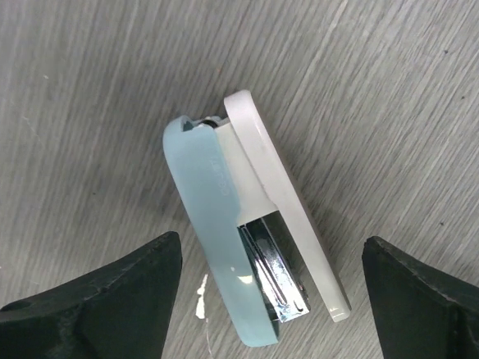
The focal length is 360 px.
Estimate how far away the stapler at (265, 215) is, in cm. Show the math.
Physical size ≈ 4.1 cm
Edges: (201, 244), (302, 200)
Size in the image = sqrt((302 - 201)^2 + (244 - 200)^2) = 110 px
Distance from the camera = focal length * physical size / size in the image = 360 * 4.1 / 110 = 13.4 cm
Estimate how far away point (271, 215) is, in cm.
15.3
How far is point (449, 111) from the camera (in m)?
0.151
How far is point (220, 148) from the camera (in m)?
0.122
